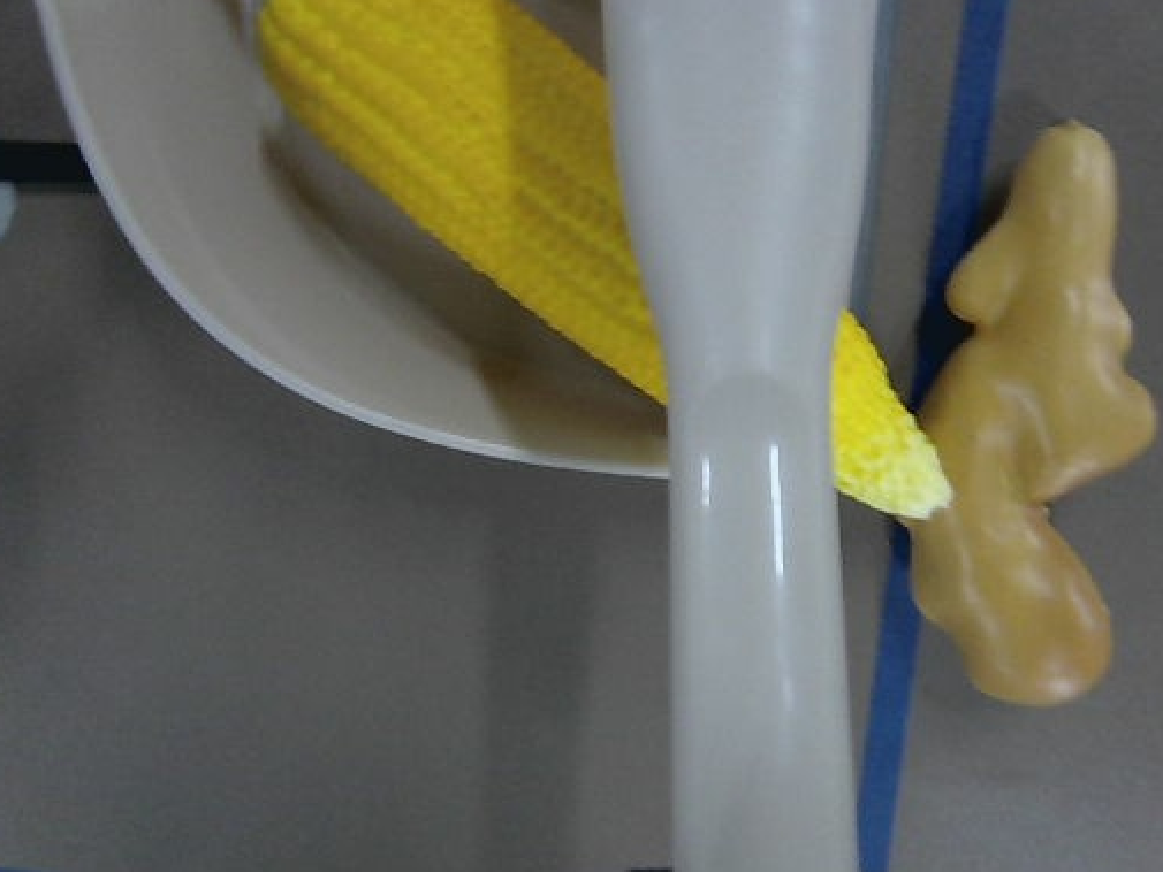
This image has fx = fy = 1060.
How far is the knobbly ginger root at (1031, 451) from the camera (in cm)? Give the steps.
Actual size ≈ 13.1 cm
Edge pixels: (985, 692), (1093, 132)
Apparent size = √((1093 - 985)² + (692 - 132)²) = 570 px
Depth = focal length · actual size / apparent size = 1060 · 13.1 / 570 = 24.4 cm
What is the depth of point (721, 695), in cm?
13.1
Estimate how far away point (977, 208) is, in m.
0.258
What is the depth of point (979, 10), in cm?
25.1
